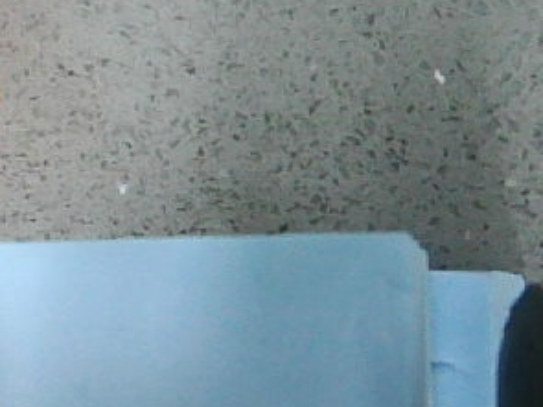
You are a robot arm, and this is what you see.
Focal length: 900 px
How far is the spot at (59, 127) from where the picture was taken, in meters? 0.262
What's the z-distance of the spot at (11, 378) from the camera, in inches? 3.9
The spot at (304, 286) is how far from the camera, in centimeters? 9.6
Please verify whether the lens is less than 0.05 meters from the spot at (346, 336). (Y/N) N
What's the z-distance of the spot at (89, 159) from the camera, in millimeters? 258
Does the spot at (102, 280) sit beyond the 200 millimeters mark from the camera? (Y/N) N
